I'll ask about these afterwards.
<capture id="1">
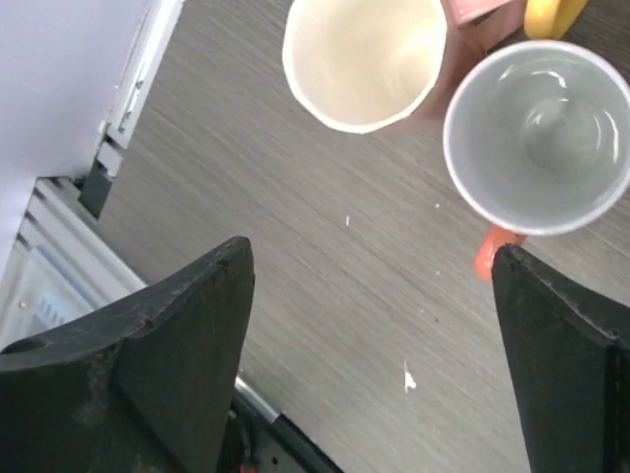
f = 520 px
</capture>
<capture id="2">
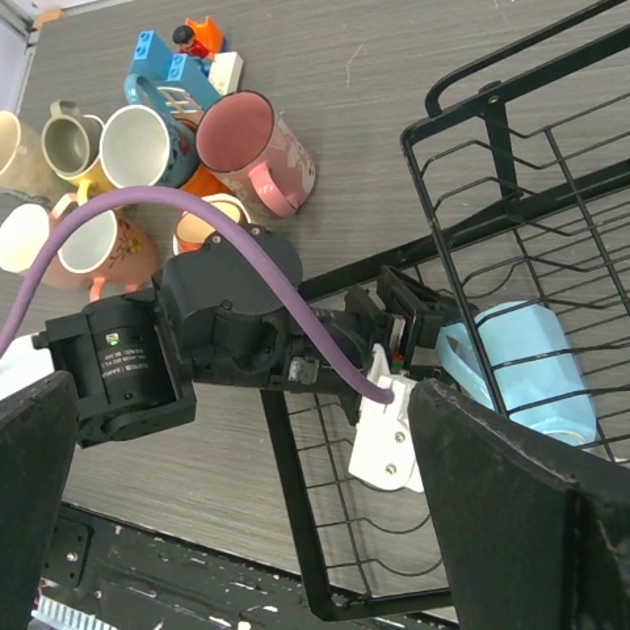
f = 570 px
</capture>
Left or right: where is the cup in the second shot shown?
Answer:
left
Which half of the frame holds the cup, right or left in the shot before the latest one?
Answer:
right
